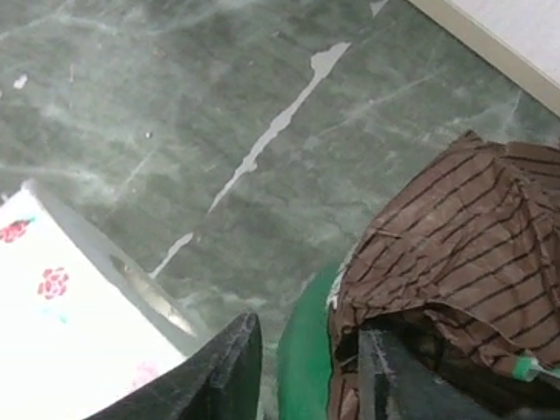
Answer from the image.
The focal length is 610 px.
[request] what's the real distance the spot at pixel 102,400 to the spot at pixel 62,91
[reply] Roughly 16.8 centimetres
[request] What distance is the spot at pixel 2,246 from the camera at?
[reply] Roughly 16.6 centimetres
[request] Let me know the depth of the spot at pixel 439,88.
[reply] Roughly 28.1 centimetres
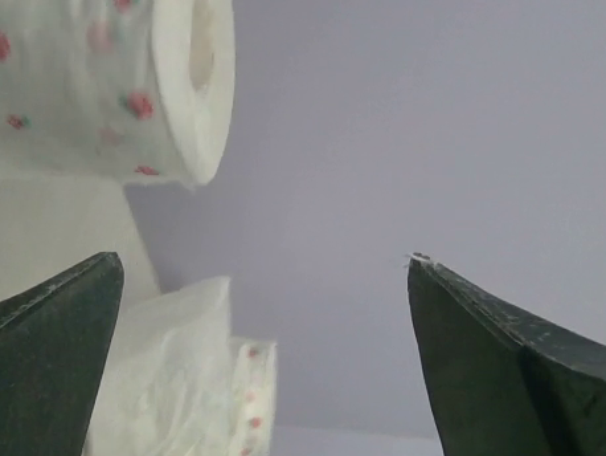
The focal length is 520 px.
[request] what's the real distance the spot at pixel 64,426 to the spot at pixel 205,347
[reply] Roughly 26.0 centimetres
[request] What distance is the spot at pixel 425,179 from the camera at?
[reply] Roughly 50.9 centimetres
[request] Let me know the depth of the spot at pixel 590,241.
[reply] Roughly 54.8 centimetres
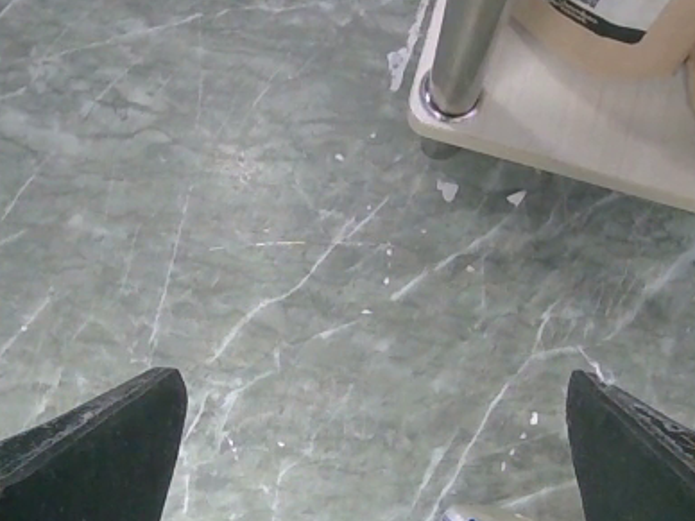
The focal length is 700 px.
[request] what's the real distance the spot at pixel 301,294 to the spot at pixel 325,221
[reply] Roughly 4.3 centimetres
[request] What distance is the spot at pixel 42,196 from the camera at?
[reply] Roughly 40.0 centimetres
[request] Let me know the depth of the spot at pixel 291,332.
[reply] Roughly 38.4 centimetres
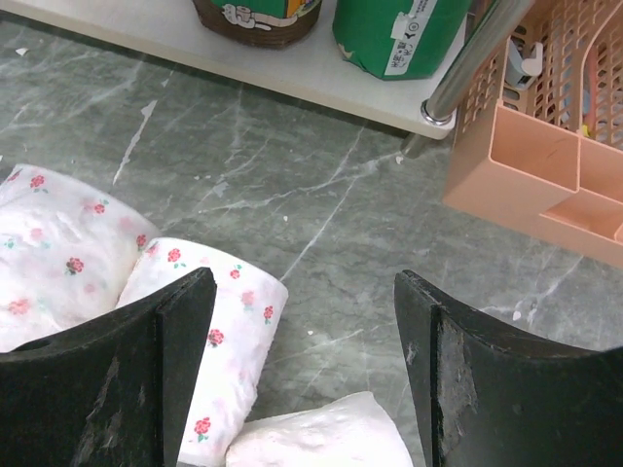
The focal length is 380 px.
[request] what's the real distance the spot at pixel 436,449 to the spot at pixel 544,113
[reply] Roughly 42.5 centimetres
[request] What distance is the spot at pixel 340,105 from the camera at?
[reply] Roughly 35.5 centimetres
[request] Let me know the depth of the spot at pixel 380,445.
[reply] Roughly 21.7 centimetres
